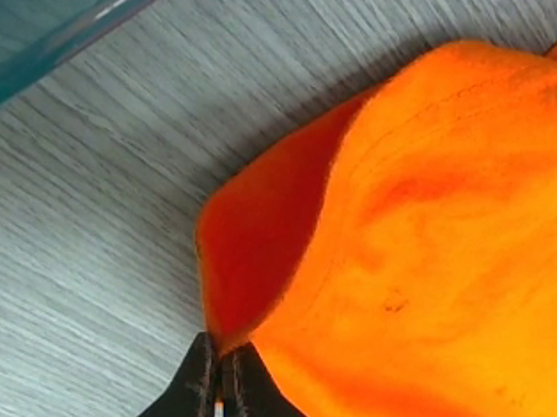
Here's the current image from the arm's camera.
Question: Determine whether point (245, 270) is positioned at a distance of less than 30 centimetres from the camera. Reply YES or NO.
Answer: YES

